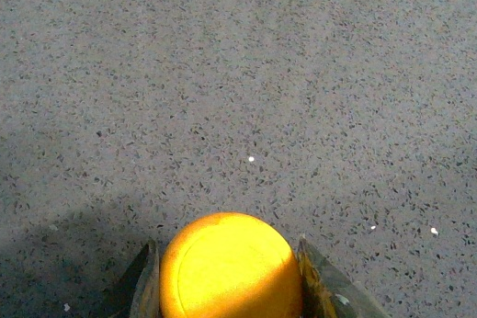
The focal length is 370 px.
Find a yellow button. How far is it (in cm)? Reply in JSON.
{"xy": [232, 297], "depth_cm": 8.8}
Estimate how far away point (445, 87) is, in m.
0.242
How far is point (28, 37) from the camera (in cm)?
24.1
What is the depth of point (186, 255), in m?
0.092
